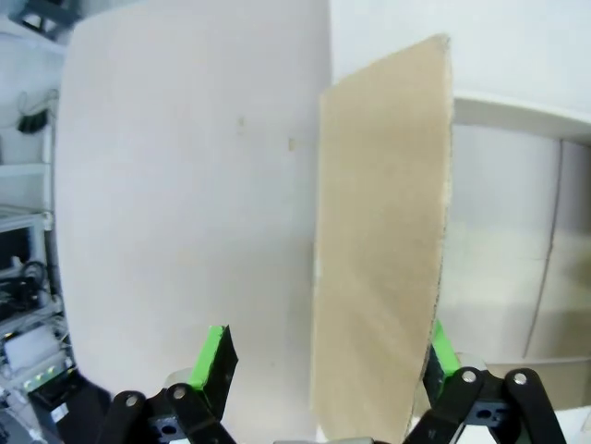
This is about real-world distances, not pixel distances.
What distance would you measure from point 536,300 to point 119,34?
23.72 inches

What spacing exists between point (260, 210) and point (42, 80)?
1908 millimetres

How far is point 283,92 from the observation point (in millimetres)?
320

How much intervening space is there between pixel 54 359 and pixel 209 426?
2088 millimetres

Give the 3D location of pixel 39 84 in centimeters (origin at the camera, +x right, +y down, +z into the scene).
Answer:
(-144.4, -80.1, 136.6)

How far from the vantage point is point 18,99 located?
4.210ft

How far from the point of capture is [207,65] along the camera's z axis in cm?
33.4

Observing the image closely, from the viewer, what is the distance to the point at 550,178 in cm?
26.7

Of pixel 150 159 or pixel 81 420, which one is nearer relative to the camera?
pixel 150 159

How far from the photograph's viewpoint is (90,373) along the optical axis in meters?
0.468

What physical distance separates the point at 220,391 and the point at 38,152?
79.39 inches

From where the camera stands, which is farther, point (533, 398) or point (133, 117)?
point (133, 117)

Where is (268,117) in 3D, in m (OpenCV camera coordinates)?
(-0.028, -0.112, 0.328)

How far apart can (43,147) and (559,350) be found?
2214 mm

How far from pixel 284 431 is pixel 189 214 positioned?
11.98 inches

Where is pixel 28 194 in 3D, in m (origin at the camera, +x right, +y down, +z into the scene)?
(-1.453, -0.175, 1.405)

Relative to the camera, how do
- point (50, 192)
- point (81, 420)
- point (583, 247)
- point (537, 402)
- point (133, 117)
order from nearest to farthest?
point (537, 402) < point (583, 247) < point (133, 117) < point (81, 420) < point (50, 192)

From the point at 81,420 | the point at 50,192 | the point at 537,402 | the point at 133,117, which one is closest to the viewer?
the point at 537,402

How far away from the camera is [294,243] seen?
0.343 m

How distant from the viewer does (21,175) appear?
136.4 cm

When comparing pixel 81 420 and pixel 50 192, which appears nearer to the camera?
pixel 81 420

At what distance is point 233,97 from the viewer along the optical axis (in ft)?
1.093

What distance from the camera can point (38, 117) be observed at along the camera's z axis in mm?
1424
